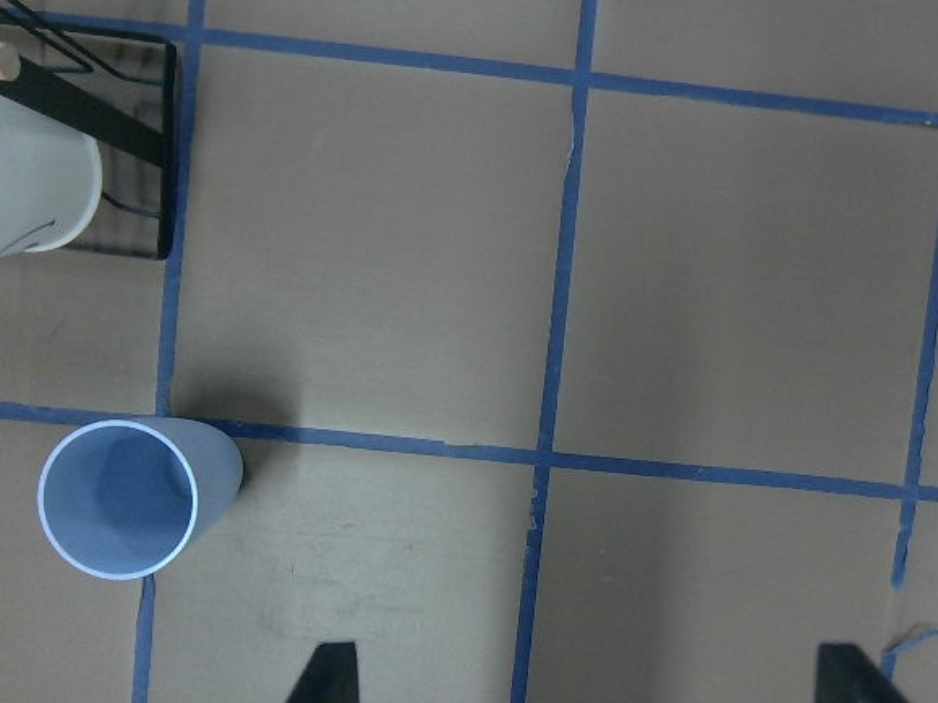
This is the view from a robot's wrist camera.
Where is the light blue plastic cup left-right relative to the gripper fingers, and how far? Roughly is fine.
0.25 metres to the left to line up with the light blue plastic cup.

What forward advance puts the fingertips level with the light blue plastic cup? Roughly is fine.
0.28 metres forward.

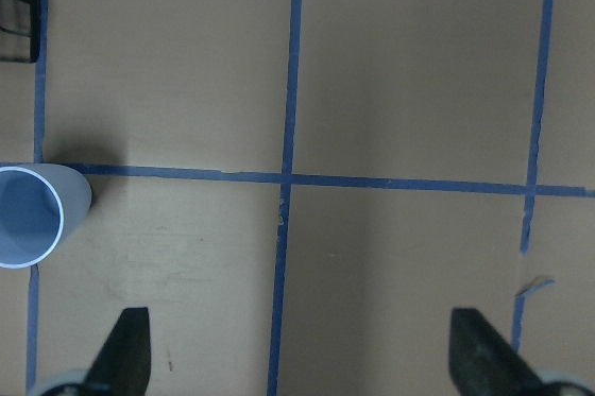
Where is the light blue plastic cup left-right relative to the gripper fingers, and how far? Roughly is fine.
0.23 metres to the left to line up with the light blue plastic cup.

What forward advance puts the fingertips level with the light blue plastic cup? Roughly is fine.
0.29 metres forward.

